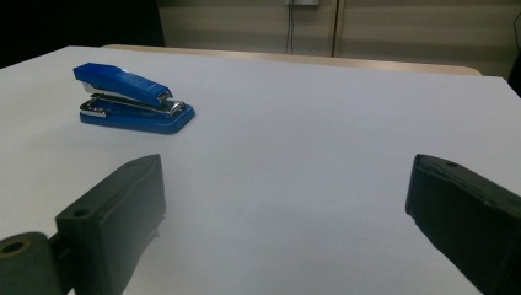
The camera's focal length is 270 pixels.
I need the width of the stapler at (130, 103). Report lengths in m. 0.057
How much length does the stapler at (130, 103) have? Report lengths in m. 0.123
